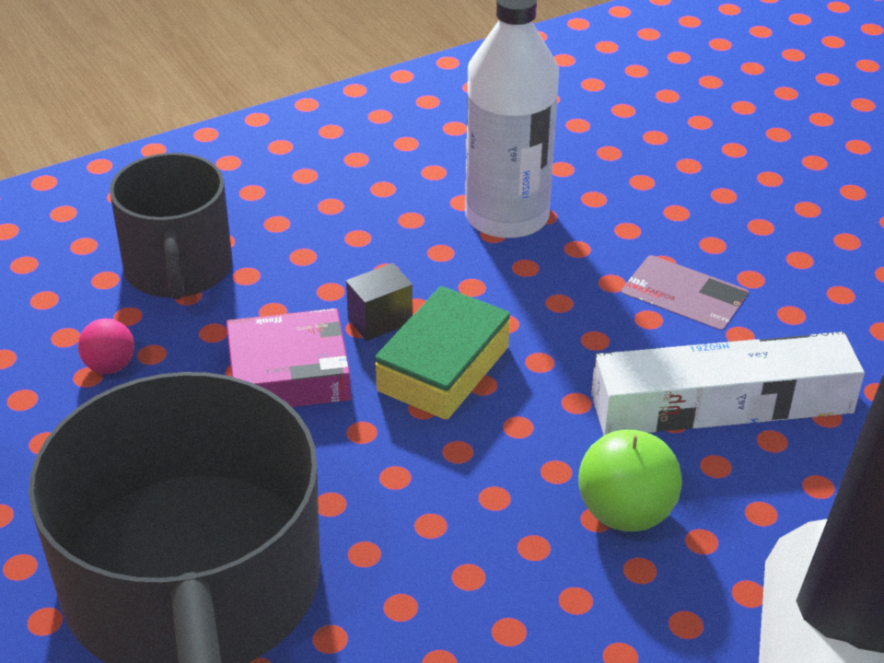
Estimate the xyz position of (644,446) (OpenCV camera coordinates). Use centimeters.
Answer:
(12.9, 7.3, 95.9)

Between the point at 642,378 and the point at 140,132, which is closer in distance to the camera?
the point at 642,378

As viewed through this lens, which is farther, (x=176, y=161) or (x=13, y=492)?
(x=176, y=161)

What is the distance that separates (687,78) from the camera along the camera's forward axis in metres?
1.399

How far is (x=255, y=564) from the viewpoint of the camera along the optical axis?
0.852m

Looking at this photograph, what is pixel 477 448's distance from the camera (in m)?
1.041

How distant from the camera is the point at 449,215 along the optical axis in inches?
48.78

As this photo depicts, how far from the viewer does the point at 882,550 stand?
66.6cm

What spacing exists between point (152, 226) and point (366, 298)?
0.555ft

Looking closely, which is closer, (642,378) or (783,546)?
(783,546)

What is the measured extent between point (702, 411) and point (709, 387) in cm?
2.3

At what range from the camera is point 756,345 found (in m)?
1.062

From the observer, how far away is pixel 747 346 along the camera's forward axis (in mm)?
1061

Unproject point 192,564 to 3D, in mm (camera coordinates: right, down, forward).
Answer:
(-159, 148, 958)

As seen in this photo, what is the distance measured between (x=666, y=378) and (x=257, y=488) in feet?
0.949

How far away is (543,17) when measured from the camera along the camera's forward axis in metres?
3.323

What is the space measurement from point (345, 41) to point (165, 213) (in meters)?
2.104

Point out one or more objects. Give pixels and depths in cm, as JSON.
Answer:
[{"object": "box", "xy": [292, 355], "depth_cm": 107.0}, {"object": "bottle", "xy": [511, 126], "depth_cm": 114.6}]
